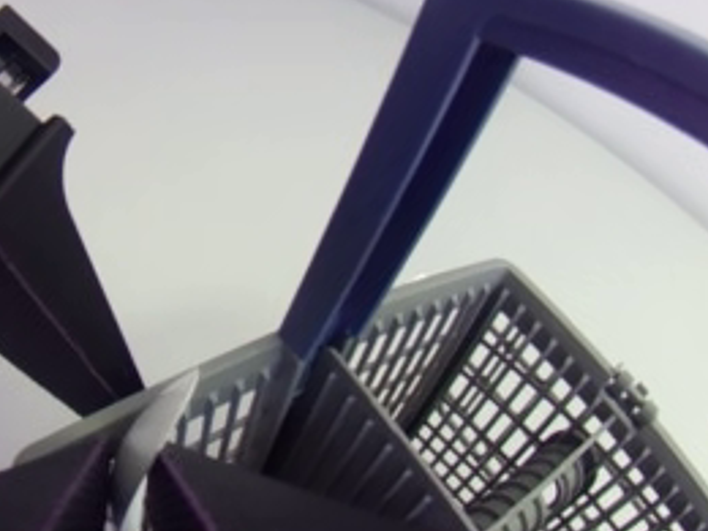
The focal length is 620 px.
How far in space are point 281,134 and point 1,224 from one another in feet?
1.164

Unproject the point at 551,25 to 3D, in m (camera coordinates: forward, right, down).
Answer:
(0.079, 0.030, -0.032)

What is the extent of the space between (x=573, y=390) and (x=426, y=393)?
0.177 feet

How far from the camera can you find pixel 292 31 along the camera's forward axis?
1.975 ft

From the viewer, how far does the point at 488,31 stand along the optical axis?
3.38 inches

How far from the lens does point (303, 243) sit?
0.355 meters

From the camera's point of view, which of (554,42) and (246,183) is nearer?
(554,42)

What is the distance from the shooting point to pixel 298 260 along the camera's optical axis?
13.54 inches

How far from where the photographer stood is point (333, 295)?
0.424 feet

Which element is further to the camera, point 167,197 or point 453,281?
point 167,197

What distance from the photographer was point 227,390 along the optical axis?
135 millimetres

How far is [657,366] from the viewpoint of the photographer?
382mm

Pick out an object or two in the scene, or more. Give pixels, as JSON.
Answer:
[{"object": "basket", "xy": [518, 458]}]

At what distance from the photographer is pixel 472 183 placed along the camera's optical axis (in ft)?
1.531

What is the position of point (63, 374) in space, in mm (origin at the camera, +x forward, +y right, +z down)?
(121, -61, 24)

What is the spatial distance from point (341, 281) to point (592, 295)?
0.334 m

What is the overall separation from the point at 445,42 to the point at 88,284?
0.267 feet

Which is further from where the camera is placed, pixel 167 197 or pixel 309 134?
pixel 309 134
